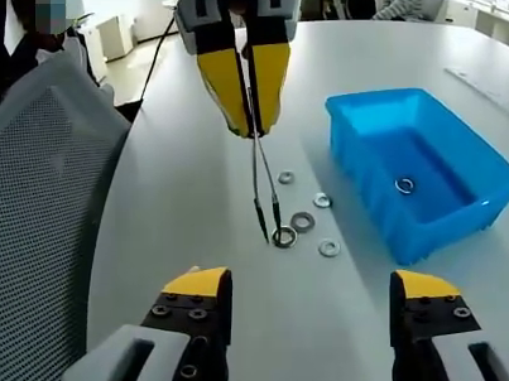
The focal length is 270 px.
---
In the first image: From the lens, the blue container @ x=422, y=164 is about twenty-three centimetres away.
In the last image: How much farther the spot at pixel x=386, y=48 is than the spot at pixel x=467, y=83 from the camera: fourteen centimetres.
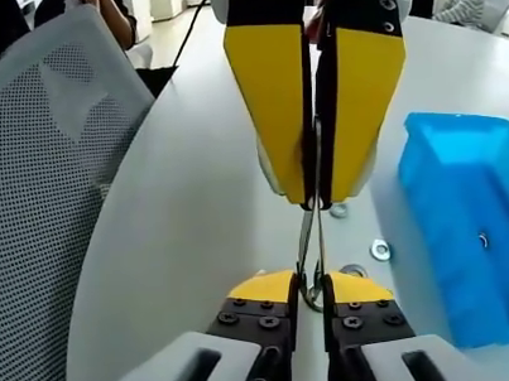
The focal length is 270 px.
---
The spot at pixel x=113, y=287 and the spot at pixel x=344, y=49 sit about nineteen centimetres from each other.
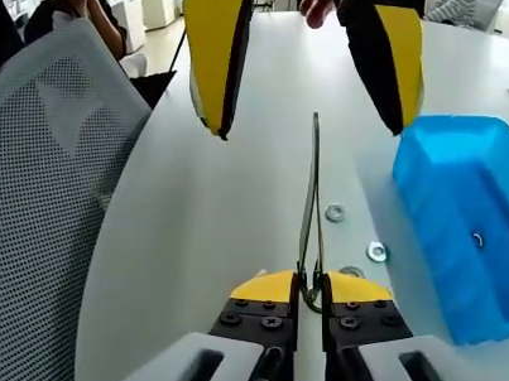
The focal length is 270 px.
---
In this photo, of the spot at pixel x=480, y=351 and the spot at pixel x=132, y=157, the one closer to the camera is the spot at pixel x=480, y=351.
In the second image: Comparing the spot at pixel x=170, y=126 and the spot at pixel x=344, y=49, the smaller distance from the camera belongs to the spot at pixel x=344, y=49.
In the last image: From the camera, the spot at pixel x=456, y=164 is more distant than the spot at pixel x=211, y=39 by twelve centimetres.
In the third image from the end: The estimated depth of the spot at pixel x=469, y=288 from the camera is fourteen centimetres.
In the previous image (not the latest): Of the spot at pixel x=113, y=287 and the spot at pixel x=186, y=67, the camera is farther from the spot at pixel x=186, y=67.
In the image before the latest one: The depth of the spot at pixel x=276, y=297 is nine centimetres.
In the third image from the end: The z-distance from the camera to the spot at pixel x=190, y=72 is forty-eight centimetres.
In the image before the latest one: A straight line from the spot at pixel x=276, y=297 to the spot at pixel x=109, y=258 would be fourteen centimetres long.
